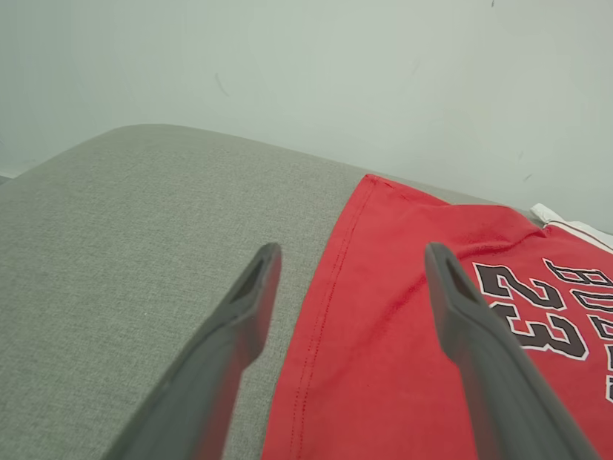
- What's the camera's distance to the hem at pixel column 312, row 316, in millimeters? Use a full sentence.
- The hem at pixel column 312, row 316 is at a depth of 240 millimeters.
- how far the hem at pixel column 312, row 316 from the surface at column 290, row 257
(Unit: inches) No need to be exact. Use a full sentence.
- Measured point to point, the hem at pixel column 312, row 316 and the surface at column 290, row 257 are 2 inches apart.
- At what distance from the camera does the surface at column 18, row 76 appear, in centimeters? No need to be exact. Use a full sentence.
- The surface at column 18, row 76 has a depth from the camera of 67 centimeters.
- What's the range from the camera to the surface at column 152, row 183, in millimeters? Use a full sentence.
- The camera sees the surface at column 152, row 183 at a depth of 347 millimeters.
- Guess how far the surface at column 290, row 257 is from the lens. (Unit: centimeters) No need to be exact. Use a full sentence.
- The estimated depth of the surface at column 290, row 257 from the camera is 28 centimeters.
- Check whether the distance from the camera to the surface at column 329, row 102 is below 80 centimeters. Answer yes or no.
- Yes.
